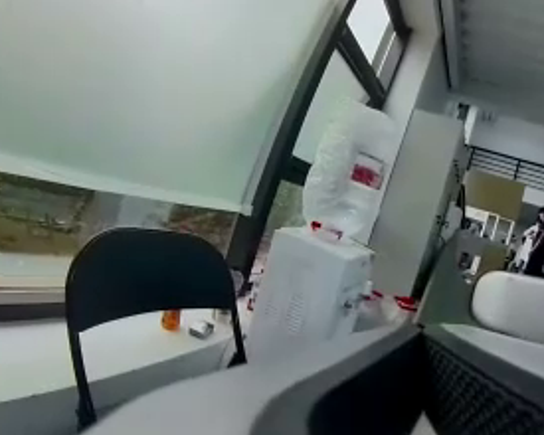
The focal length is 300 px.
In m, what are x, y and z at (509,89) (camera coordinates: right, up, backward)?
(2.452, 1.413, -2.328)

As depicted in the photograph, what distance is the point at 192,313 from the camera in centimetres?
126.1

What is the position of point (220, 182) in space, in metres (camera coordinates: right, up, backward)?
(-0.224, 0.146, -1.387)

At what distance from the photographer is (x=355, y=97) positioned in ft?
6.419

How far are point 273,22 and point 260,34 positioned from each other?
9.3cm

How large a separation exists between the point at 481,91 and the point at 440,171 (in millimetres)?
1708

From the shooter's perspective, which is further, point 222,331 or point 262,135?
point 262,135

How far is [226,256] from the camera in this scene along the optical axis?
155.3cm

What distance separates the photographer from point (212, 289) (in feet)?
2.792

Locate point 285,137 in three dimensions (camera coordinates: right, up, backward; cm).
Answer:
(5.1, 37.1, -142.1)

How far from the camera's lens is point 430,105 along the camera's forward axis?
229.9 cm

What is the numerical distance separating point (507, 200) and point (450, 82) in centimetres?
214.8

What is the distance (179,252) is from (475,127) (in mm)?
5443

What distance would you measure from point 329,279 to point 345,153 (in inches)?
15.34

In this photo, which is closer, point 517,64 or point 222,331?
point 222,331

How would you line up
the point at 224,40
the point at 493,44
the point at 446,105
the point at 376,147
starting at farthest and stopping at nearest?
the point at 446,105 → the point at 493,44 → the point at 224,40 → the point at 376,147

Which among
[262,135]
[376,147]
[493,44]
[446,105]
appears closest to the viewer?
[376,147]

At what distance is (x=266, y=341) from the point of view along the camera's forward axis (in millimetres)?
1009

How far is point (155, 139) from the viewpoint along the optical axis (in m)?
1.083

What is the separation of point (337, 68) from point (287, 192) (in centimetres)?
80.6

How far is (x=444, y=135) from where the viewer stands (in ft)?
5.862

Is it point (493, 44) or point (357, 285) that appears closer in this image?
point (357, 285)

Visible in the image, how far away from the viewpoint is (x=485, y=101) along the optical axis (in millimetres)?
2492
